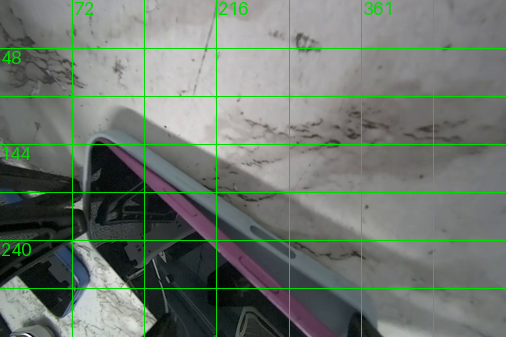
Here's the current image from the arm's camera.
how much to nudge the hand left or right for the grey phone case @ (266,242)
0.002 m right.
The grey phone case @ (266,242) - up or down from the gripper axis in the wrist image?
The gripper should go up.
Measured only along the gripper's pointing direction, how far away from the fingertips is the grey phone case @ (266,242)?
Looks like 0.016 m.
